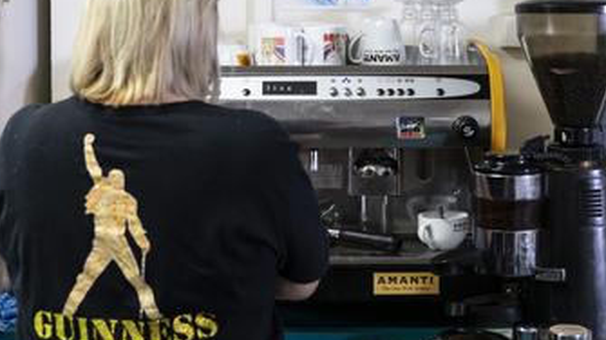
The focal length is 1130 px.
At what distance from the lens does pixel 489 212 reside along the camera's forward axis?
202 centimetres

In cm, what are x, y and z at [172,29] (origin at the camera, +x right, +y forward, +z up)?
(-19, 161, 20)

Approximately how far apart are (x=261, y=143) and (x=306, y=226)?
0.16m

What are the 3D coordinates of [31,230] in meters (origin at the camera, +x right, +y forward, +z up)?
(-0.39, 1.63, -0.09)

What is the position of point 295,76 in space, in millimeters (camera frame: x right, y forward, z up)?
(-17, 2584, 214)

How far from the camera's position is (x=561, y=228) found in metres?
2.00

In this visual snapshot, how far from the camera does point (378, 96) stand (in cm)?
258

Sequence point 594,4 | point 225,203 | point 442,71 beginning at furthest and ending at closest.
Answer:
point 442,71, point 594,4, point 225,203

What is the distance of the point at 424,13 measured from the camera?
112 inches

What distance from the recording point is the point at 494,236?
2.03 metres

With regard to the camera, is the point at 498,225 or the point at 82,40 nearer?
the point at 82,40

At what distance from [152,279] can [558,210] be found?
0.78 meters

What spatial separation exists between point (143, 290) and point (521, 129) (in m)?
1.59

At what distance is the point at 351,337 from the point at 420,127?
0.52 metres

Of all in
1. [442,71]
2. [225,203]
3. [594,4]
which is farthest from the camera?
[442,71]

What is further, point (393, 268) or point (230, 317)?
point (393, 268)

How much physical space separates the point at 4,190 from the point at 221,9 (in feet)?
4.60

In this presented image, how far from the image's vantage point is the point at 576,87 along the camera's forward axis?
2052 millimetres

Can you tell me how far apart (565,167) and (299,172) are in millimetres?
584

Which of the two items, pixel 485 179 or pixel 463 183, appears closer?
pixel 485 179

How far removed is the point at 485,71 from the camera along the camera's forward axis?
258 centimetres

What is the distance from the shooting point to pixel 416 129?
2.55 m

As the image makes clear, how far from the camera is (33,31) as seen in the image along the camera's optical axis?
267 cm
